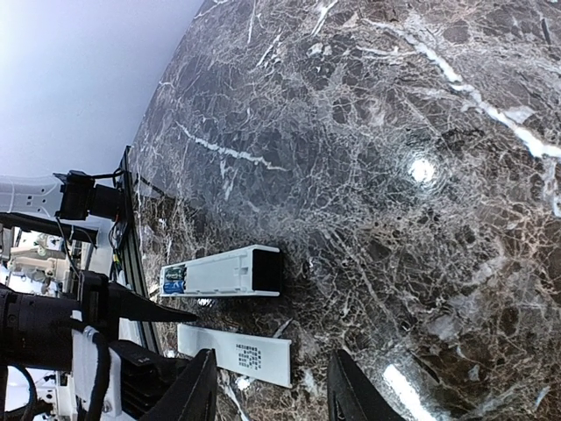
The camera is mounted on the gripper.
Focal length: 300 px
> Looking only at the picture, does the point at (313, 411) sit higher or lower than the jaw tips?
In the picture, the point at (313, 411) appears lower than the jaw tips.
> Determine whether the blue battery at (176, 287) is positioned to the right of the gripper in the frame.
Nope
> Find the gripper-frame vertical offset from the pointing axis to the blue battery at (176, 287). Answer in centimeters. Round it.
You'd move 7 centimeters down.
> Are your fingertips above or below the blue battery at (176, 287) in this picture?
The fingertips appear below the blue battery at (176, 287) in the picture.
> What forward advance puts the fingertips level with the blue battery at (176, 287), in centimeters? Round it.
About 13 centimeters, forward only.
